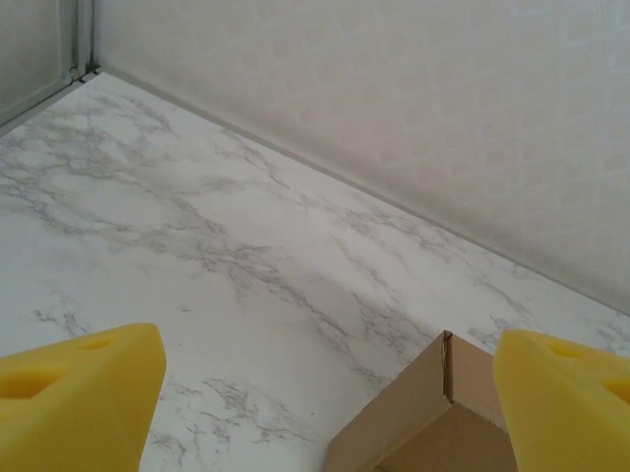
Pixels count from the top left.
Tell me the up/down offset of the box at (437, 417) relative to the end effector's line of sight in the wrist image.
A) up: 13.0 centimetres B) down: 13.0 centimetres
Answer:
B
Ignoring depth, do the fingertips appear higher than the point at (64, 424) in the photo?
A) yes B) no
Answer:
A
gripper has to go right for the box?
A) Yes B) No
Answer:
A
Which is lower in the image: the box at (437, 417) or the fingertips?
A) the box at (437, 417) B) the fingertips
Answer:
A
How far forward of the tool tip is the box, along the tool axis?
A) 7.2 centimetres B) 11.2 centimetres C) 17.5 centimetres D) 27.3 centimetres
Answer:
A
